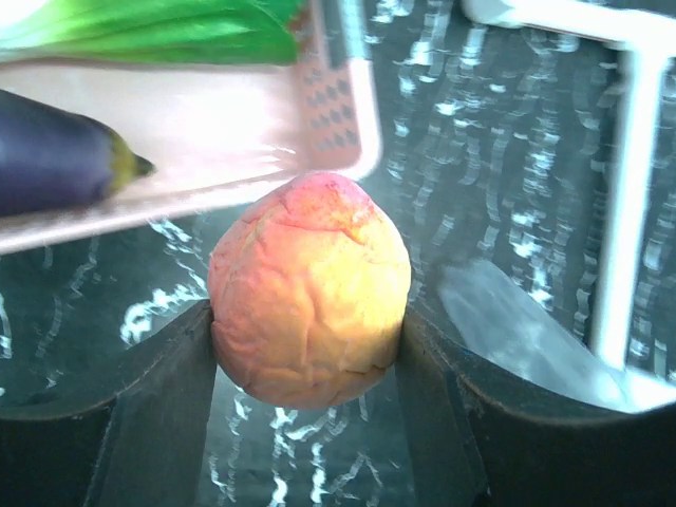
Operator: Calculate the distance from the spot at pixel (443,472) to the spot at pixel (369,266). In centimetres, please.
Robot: ~5.1 centimetres
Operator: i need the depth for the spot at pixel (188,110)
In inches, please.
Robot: ~11.9 inches
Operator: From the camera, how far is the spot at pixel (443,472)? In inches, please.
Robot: ~3.3 inches
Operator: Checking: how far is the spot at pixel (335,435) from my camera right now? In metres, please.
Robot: ~0.380 metres
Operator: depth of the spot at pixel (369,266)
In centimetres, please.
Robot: ~11.7 centimetres
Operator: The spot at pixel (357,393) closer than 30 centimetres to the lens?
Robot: yes
